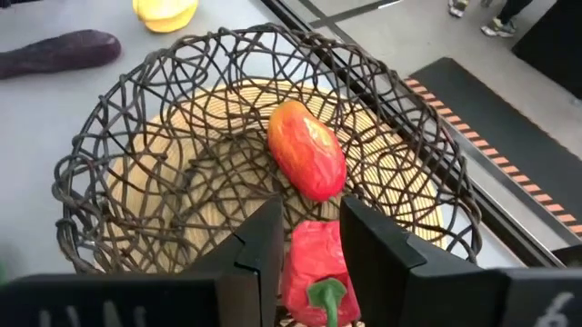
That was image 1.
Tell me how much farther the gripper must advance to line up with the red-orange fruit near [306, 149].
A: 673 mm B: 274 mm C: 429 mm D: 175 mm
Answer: D
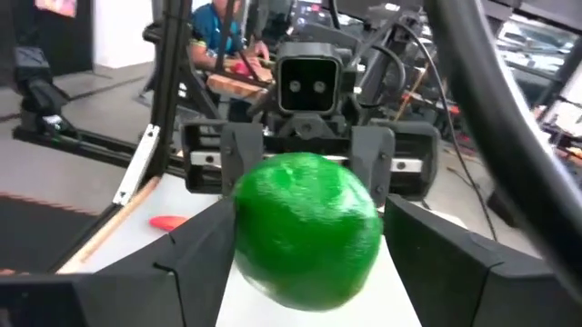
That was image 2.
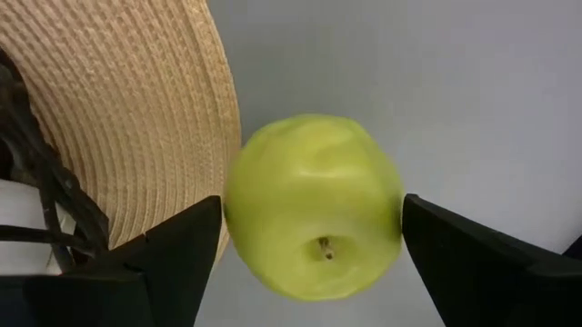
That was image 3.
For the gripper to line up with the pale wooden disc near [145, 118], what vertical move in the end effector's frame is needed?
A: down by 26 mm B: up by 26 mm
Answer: B
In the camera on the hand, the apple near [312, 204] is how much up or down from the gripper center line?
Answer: Up by 8 mm
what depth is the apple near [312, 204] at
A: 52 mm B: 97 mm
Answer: B
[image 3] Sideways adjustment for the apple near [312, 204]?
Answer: Left by 3 mm
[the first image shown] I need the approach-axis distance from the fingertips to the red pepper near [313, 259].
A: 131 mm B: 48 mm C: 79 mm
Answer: C
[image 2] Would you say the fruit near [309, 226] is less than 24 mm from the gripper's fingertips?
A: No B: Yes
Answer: B
